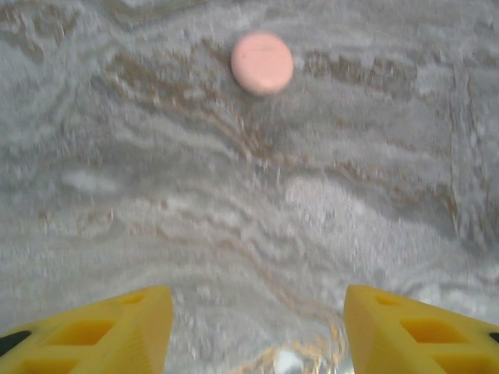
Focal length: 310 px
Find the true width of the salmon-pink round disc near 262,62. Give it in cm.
About 4.9 cm
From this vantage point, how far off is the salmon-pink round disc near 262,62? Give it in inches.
About 9.0 in
